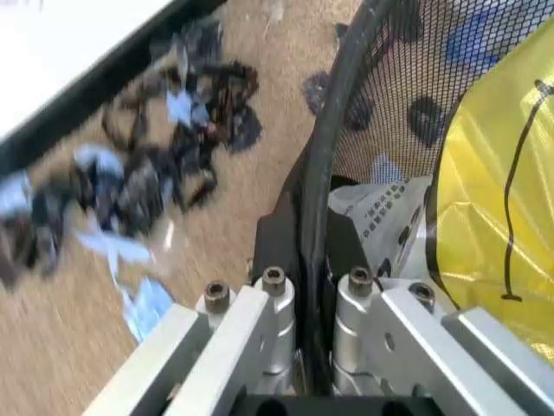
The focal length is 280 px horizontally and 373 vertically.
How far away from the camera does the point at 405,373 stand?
0.069 meters

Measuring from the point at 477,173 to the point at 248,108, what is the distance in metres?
0.330

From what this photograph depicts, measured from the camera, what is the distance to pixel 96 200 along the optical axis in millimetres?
357

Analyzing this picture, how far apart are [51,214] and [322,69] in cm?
41.2

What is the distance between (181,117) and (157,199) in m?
0.096

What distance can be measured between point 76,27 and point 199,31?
0.520ft

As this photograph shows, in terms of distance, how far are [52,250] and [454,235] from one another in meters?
0.430

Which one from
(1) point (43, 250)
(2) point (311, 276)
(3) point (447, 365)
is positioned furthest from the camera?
(1) point (43, 250)

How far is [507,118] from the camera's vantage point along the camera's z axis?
5.60 inches

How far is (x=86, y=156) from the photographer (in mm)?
362

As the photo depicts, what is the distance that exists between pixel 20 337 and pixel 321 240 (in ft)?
1.356

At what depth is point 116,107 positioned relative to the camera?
393mm

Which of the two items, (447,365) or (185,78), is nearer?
(447,365)

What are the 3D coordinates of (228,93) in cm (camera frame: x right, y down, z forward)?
(-7.0, -12.9, 41.6)

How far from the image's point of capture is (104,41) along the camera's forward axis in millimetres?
343

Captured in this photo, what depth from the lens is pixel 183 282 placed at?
369 mm

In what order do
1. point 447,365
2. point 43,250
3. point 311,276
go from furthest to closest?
point 43,250, point 311,276, point 447,365

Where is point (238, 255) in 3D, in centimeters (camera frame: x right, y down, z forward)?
(-5.1, 4.7, 38.6)

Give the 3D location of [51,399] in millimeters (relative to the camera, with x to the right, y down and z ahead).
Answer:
(-265, 168, 329)

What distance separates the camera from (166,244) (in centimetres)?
36.8

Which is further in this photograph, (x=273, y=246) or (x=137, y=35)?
(x=137, y=35)

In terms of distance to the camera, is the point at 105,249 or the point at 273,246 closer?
the point at 273,246

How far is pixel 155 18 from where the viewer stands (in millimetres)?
374
